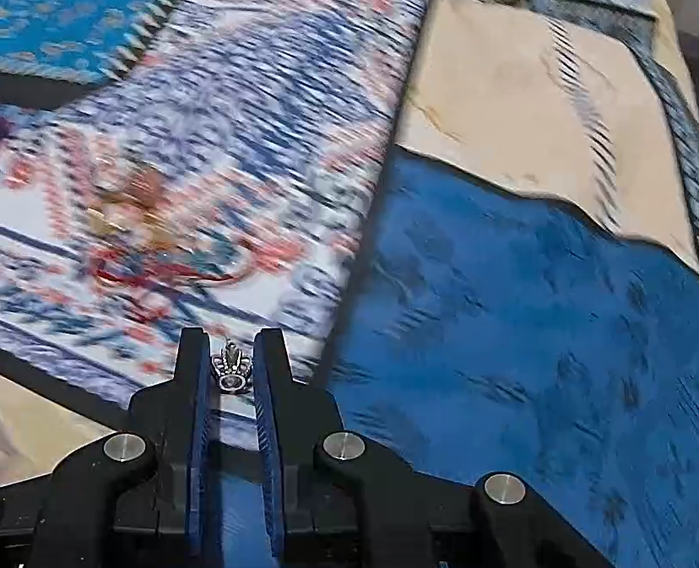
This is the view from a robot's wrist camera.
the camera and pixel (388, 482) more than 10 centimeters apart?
no
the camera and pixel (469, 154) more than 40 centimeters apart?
no
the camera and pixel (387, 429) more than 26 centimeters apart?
no
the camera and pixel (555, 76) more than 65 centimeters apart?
no
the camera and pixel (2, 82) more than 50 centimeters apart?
no
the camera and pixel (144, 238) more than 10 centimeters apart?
yes
